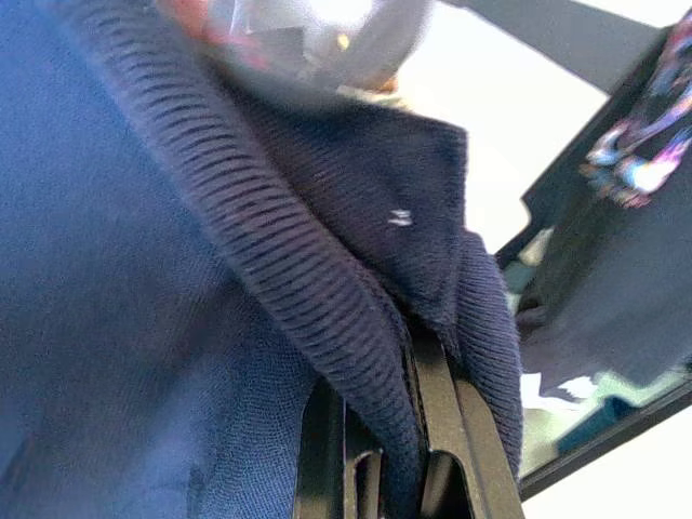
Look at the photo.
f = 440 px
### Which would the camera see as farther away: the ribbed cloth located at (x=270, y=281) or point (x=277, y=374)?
point (x=277, y=374)

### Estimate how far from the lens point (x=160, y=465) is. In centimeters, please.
10.5

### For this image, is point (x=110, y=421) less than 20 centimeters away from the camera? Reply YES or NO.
YES

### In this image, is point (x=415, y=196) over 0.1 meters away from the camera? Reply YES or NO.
NO

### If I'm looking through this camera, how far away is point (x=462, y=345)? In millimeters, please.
80

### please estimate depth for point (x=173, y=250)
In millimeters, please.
88

